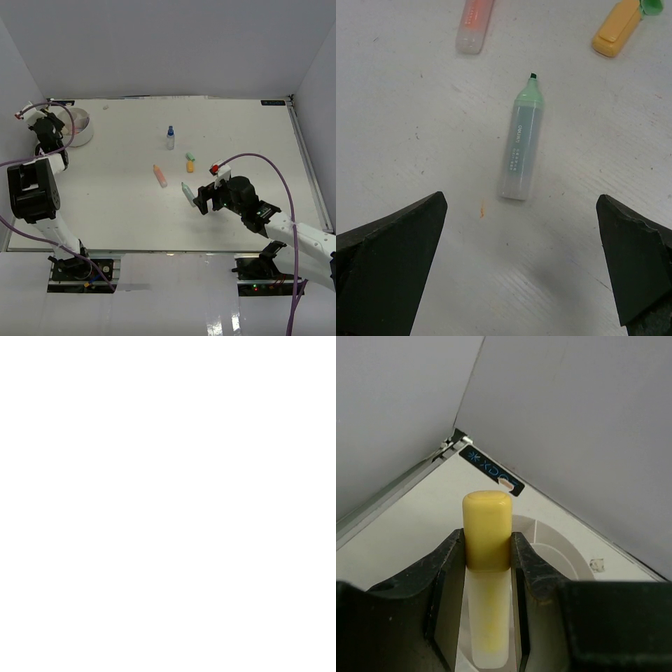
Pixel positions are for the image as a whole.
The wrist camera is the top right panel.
(1) How long is the green marker at x=521, y=148 from one end to the other? (in inches) Answer in JSON.
Solution: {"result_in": 4.1}
(2) How far should the jaws open to grab the green marker at x=521, y=148? (in inches) Answer in JSON.
Solution: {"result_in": 1.0}
(3) I'd like to know the distance between the pink marker at x=474, y=18 and the green marker at x=521, y=148. (in inches) Answer in JSON.
Solution: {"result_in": 5.0}
(4) distance from camera to the green marker at x=521, y=148? (in inches) Answer in JSON.
Solution: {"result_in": 8.4}
